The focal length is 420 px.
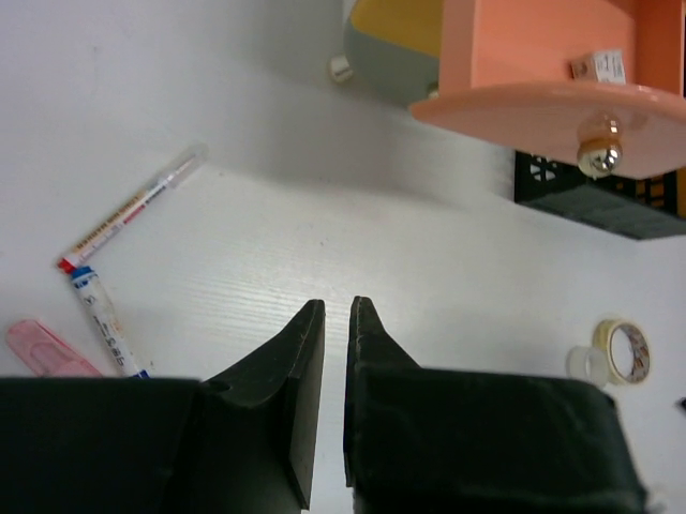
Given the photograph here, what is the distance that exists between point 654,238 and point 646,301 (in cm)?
8.9

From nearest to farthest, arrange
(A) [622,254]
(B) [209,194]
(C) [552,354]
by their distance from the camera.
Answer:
(B) [209,194] → (C) [552,354] → (A) [622,254]

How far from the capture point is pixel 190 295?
31.4cm

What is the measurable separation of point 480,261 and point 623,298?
25.8 cm

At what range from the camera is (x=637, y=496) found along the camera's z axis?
0.033 metres

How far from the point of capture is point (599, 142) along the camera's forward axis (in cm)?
23.0

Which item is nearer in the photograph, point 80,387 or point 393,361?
point 80,387

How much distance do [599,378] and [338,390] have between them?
1.162ft

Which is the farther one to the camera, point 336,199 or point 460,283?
point 460,283

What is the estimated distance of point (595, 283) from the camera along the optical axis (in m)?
0.534

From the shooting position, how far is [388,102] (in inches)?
16.33

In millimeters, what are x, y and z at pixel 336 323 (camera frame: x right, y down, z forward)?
(-9, 53, 366)

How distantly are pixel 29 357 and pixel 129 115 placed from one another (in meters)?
0.179

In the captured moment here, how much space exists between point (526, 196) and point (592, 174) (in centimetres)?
23.7

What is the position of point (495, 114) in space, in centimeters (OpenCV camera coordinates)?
(7.4, -7.3, 20.5)

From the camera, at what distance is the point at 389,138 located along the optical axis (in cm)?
41.1

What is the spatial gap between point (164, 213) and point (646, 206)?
48.5 cm

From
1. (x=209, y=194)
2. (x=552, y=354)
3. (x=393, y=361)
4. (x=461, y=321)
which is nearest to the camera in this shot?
(x=393, y=361)

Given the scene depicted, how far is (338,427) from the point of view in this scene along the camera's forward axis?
0.356m

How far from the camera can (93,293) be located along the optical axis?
27.6 centimetres

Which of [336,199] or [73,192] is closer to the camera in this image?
[73,192]

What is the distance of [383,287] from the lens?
0.390 meters

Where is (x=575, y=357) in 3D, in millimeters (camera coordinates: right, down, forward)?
(276, 114, 501)
